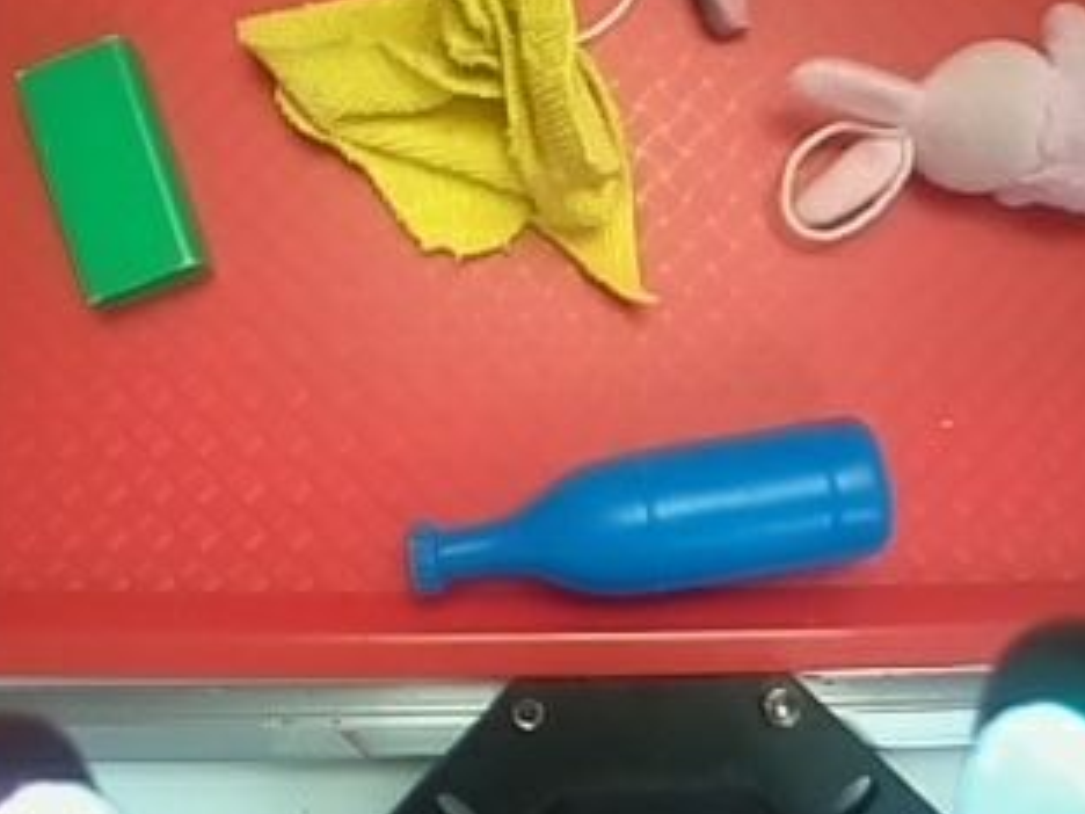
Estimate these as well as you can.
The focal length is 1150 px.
> wondering how long the block located at (x=113, y=175) is
2.5 inches end to end.
> How wide does the bottle toy located at (x=669, y=513) measure?
I'd estimate 1.2 inches.
> How far off is the block located at (x=113, y=175) from the rabbit toy located at (x=1038, y=123)?
That's roughly 8.3 inches.
> Any idea how wide the block located at (x=113, y=175) is?
Maybe 1.2 inches.
> Distance, the bottle toy located at (x=669, y=513) to the cloth located at (x=471, y=71)?
~4.3 inches
> So how long's the bottle toy located at (x=669, y=513)?
That's around 4.3 inches.
